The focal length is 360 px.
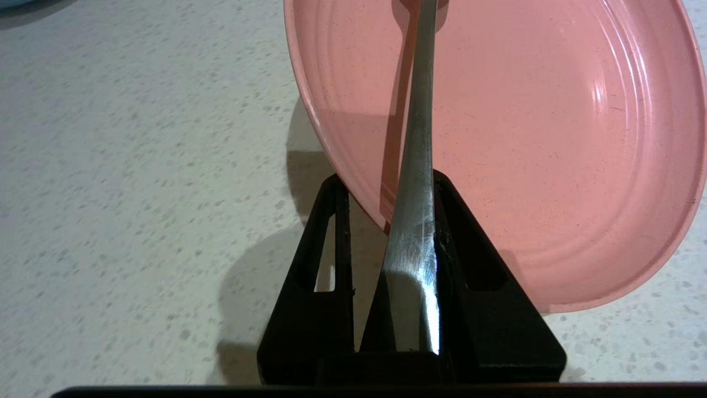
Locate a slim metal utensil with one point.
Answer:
(416, 166)

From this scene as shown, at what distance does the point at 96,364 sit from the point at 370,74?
193 millimetres

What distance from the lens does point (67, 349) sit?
0.184m

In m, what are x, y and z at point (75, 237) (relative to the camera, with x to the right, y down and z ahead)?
(-0.160, 0.019, 0.205)

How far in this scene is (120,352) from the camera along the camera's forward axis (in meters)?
0.179

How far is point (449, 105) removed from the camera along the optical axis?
6.13 inches

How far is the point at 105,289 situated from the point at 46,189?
3.21 inches

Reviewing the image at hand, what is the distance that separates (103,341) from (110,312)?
1.4cm

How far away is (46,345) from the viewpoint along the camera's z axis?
0.187m

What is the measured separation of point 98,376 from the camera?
0.580 ft

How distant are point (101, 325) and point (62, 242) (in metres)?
0.058

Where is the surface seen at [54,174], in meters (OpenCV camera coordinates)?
(-0.185, -0.018, 0.220)

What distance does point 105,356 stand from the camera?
0.180 m

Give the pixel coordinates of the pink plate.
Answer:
(497, 137)

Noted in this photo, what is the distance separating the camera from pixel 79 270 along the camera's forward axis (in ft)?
0.649

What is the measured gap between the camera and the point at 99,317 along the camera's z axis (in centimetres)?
18.7
